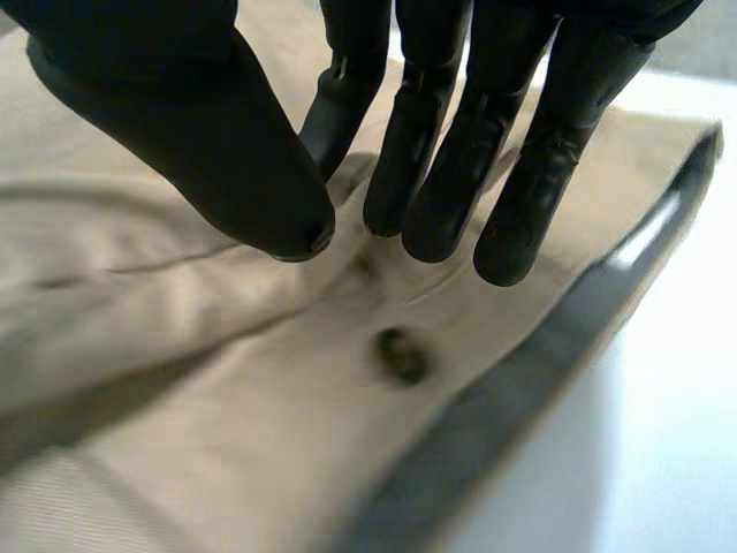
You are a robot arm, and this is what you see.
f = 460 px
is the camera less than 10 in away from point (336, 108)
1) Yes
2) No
1)
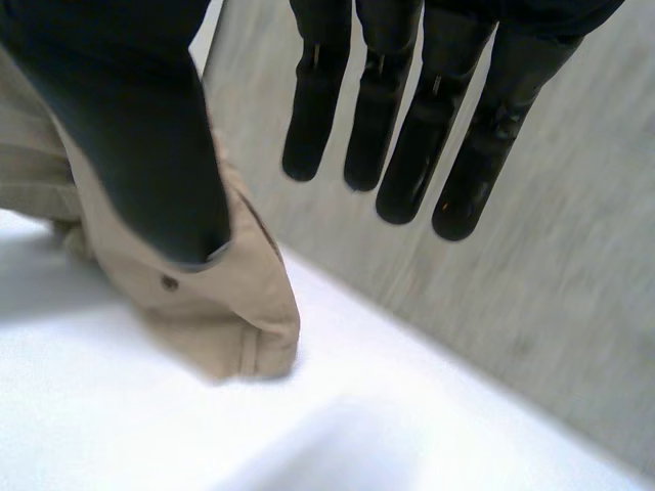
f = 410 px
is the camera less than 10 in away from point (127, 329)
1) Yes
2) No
2)
